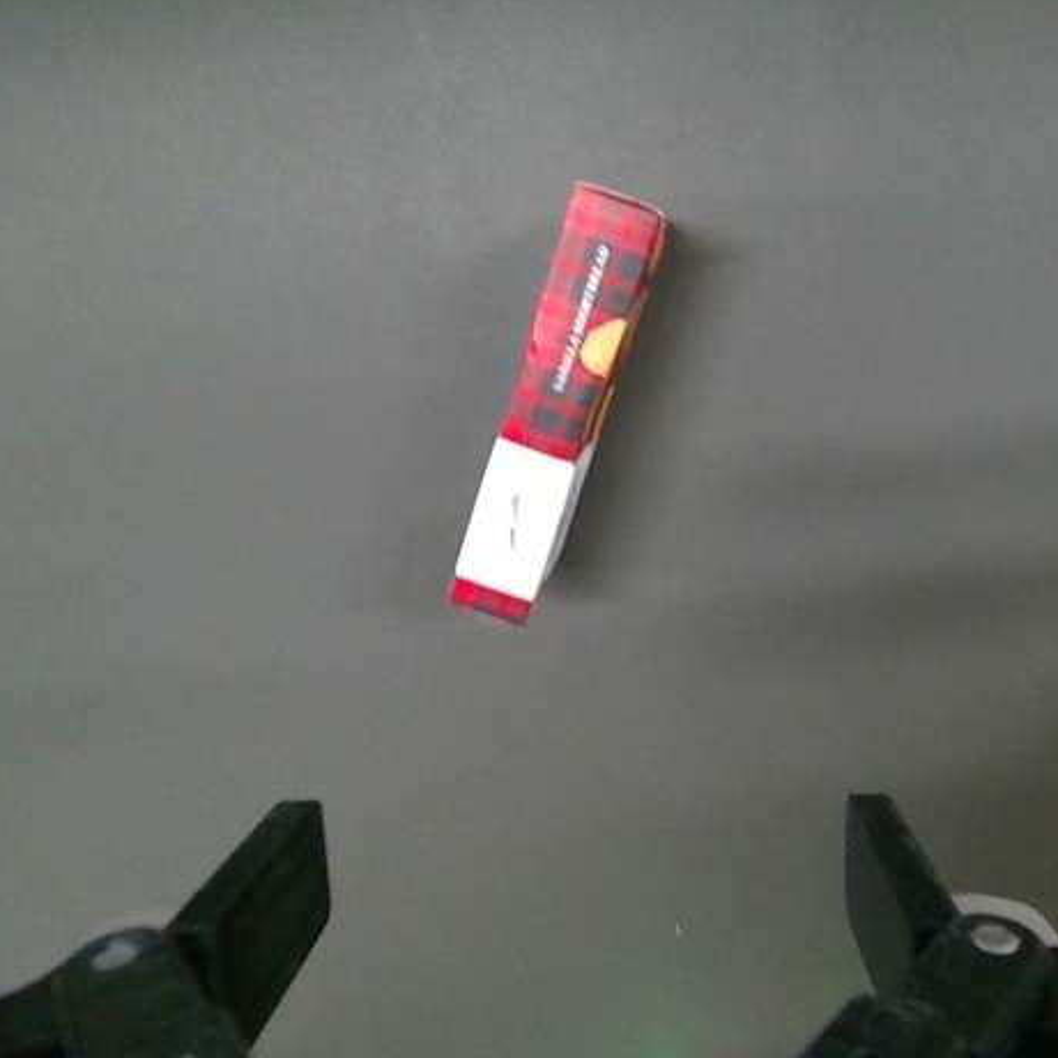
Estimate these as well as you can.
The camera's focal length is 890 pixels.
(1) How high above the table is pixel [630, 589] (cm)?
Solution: It's 0.0 centimeters up.
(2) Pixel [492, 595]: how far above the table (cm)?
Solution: It's 10.0 centimeters up.
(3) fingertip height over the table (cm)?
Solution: The tips are 36.7 centimeters up.
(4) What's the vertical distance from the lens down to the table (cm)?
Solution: The camera is at 50.9 centimeters.
